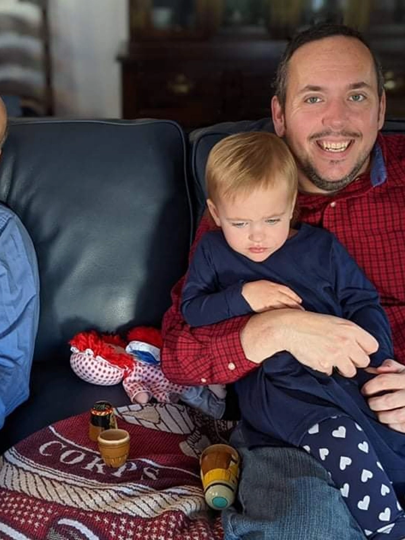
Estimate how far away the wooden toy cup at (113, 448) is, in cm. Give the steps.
Opposite edges: (113, 428), (113, 467)
Physical size: about 7.6 cm
Size in pixels = 467 - 428 = 39 px
Focal length: about 710 px
Depth = focal length * physical size / size in pixels = 710 * 7.6 / 39 = 138.4 cm
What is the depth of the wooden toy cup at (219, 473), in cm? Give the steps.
Opposite edges: (219, 444), (219, 511)
Physical size: about 12.4 cm
Size in pixels = 511 - 444 = 67 px
Depth = focal length * physical size / size in pixels = 710 * 12.4 / 67 = 131.4 cm
